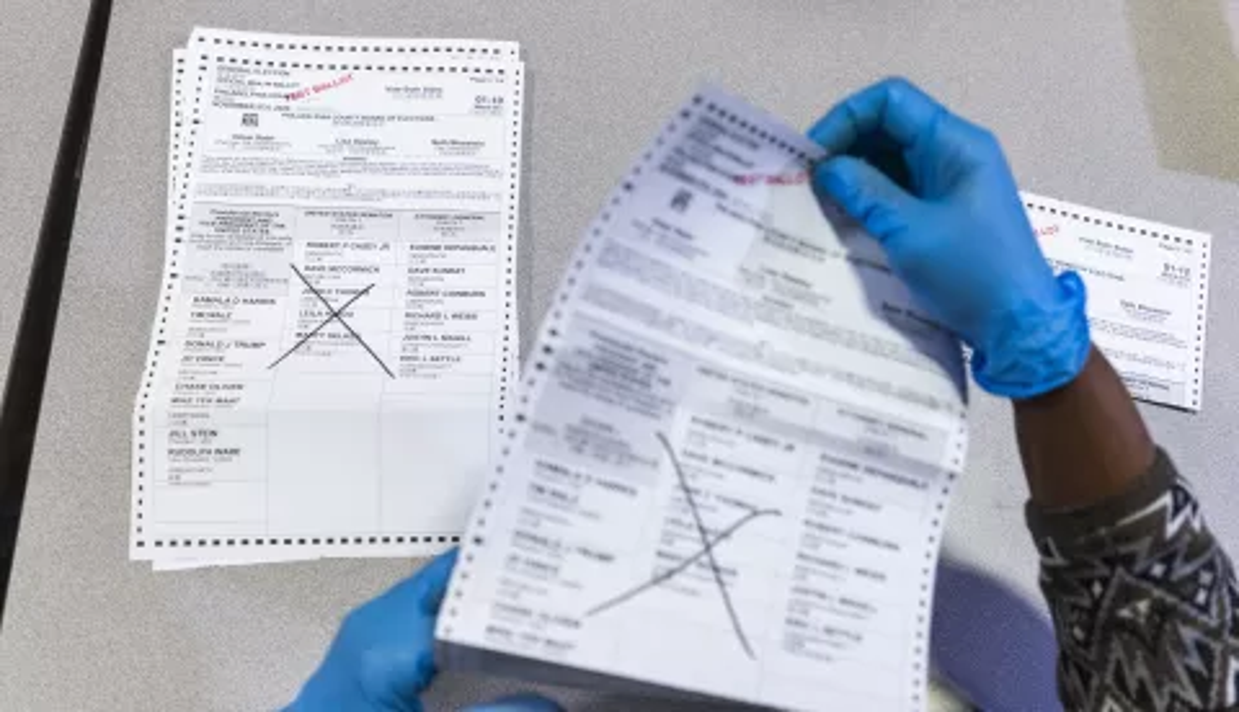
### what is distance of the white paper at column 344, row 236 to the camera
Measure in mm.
1017

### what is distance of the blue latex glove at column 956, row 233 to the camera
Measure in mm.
828

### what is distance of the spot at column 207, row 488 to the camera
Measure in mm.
965

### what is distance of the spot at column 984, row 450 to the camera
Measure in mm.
1019

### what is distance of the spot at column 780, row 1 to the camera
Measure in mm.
1122

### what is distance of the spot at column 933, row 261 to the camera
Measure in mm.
818

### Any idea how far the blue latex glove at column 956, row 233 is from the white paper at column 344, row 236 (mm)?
395

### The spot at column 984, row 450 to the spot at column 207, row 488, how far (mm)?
481

